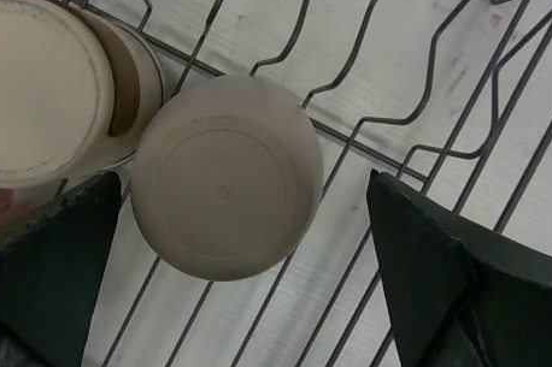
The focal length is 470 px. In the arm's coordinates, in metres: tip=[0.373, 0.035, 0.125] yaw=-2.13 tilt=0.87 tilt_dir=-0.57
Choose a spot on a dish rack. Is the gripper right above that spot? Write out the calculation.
Dish rack: at (264, 344)
Where the gripper would land: (239, 208)
Error right in the image ≈ 0.011 m
Error up in the image ≈ -0.092 m
Image right, in the arm's axes = (cos(yaw), sin(yaw)) = (cos(-2.13), sin(-2.13)) = (-0.531, -0.848)
Image up, in the arm's axes = (-sin(yaw), cos(yaw)) = (0.848, -0.531)
Move = error right × image right + error up × image up = 0.011 × (-0.531, -0.848) + (-0.092) × (0.848, -0.531) = (-0.084, 0.040) m
New position = tip + move = (0.373, 0.035) + (-0.084, 0.040) = (0.289, 0.075) m
Distance to move = √((-0.084)² + 0.040²) = 0.093 m
Lined up (within 0.02 m)? 0.093 ≥ 0.02, so no
